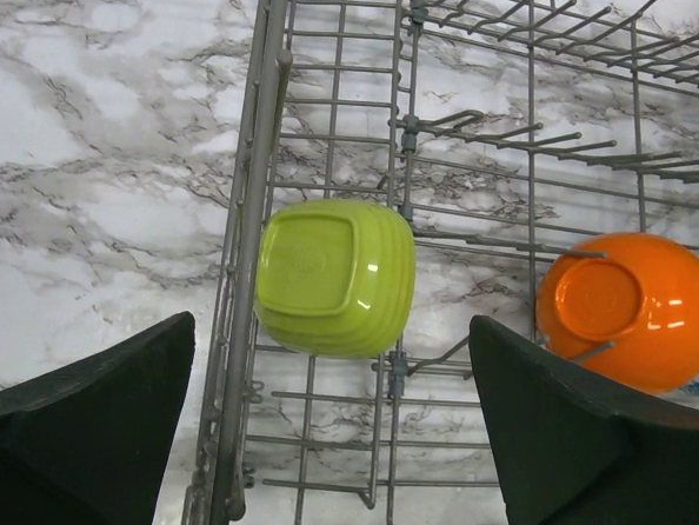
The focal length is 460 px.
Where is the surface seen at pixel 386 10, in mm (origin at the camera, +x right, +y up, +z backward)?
(35, 238, -434)

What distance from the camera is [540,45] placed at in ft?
1.518

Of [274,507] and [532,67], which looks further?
[532,67]

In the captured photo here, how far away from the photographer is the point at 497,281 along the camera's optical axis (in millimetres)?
398

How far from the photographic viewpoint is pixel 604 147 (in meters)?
0.453

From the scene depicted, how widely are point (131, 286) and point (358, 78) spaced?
0.258 meters

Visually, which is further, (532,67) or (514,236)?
(532,67)

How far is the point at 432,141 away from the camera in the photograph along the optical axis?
0.414m

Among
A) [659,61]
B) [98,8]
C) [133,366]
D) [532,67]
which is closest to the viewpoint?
[133,366]

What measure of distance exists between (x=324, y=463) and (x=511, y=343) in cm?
26.2

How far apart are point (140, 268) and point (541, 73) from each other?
0.413 m

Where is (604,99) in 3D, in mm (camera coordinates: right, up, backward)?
(261, 167, -467)

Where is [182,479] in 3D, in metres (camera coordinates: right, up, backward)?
(-0.115, -0.150, -0.315)

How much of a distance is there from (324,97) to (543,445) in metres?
0.362

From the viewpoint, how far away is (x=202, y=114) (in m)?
0.373

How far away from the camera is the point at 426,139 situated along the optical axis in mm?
413

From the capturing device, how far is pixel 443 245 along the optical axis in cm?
39.2

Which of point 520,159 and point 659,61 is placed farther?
point 659,61

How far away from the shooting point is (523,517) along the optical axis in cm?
10.3

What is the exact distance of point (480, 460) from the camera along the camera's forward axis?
1.186 ft

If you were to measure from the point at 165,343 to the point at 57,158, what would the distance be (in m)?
0.290

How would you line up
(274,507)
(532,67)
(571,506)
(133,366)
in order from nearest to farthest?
(571,506)
(133,366)
(274,507)
(532,67)

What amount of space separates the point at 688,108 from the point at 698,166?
67mm
